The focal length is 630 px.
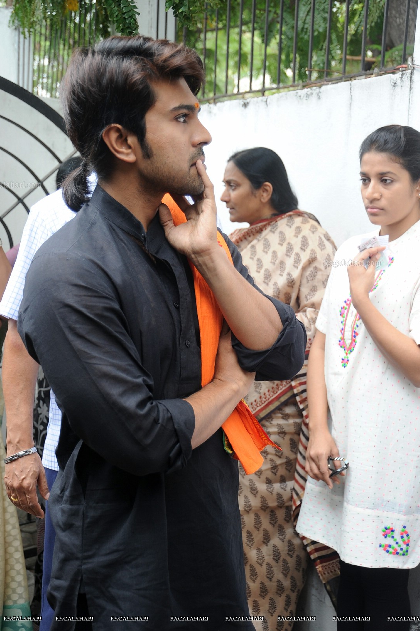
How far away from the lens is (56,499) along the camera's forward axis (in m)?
1.37

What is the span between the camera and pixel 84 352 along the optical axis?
1.14 m

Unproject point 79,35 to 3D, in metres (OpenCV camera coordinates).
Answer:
(-0.99, -2.12, 4.73)

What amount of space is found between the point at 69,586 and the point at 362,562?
1173 mm

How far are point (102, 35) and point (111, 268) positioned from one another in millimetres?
3194

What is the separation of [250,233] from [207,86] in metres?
1.93

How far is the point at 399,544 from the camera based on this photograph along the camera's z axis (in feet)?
6.84

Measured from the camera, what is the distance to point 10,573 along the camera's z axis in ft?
8.78

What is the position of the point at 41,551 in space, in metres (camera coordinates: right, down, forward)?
(-0.75, 1.05, 2.80)

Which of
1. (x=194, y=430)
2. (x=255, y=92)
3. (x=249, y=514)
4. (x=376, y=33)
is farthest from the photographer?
(x=376, y=33)

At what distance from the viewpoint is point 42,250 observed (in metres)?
1.26

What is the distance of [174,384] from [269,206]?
5.77ft

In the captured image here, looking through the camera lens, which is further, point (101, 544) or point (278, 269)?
point (278, 269)

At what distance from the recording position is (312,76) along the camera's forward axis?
11.3ft

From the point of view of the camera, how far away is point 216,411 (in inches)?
51.8

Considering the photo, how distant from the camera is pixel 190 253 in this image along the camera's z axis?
52.7 inches

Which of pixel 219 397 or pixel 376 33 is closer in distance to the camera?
pixel 219 397

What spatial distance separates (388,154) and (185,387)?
1205 millimetres

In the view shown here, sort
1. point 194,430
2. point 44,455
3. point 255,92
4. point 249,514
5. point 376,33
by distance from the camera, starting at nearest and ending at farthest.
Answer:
point 194,430
point 44,455
point 249,514
point 255,92
point 376,33

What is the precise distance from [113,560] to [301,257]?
169 centimetres

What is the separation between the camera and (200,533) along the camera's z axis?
1362 mm

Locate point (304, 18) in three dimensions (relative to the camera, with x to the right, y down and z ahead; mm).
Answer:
(659, -2079, 4349)

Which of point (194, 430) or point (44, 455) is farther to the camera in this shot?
point (44, 455)
